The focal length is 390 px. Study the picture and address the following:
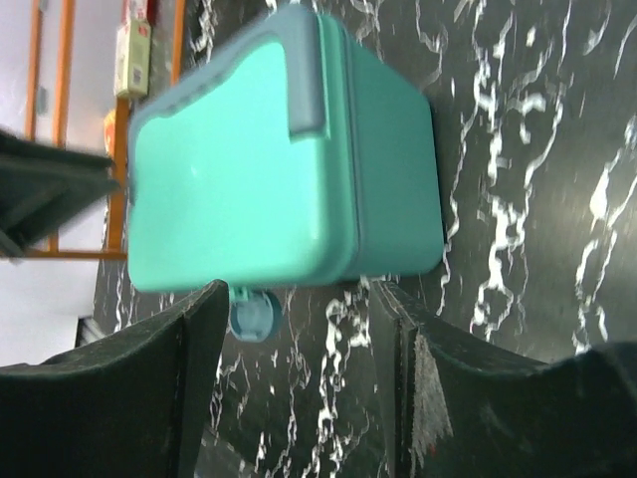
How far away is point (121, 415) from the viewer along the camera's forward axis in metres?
0.063

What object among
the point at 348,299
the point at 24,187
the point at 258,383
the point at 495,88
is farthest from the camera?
the point at 258,383

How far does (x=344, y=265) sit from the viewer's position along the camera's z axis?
7.93 inches

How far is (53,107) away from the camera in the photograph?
0.476 m

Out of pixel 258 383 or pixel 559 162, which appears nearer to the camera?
pixel 559 162

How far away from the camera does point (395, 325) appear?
100 millimetres

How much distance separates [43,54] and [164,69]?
0.154 m

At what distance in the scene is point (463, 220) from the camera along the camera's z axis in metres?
0.295

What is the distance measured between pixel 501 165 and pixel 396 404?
0.757 ft

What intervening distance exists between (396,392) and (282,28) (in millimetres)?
189

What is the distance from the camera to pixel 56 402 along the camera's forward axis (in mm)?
48

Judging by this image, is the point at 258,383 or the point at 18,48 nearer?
the point at 258,383

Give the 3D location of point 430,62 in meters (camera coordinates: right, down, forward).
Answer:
(0.091, -0.148, 0.318)

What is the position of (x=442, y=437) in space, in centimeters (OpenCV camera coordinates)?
(2.2, 3.4, 6.8)

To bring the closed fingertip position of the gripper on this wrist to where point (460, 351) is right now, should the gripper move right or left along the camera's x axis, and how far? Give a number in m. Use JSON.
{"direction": "right", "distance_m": 0.036}

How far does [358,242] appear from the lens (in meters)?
0.207

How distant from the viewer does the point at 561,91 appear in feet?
0.840

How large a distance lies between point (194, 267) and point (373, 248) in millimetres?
115

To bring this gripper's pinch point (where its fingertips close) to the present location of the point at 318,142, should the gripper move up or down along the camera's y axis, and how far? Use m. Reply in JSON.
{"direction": "up", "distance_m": 0.066}

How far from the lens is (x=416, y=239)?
26.2 centimetres

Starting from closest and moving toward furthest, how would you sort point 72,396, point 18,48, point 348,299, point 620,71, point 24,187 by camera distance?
point 72,396, point 620,71, point 24,187, point 348,299, point 18,48

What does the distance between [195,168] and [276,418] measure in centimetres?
28.4

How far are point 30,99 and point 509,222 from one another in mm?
606

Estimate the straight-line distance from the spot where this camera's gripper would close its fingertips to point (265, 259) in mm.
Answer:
62

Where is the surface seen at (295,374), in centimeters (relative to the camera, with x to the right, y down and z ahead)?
(-2.5, 13.4, 39.8)

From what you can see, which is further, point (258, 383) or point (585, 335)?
point (258, 383)

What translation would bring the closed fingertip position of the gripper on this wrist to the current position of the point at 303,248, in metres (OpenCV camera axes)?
(0.000, -0.014, 0.041)
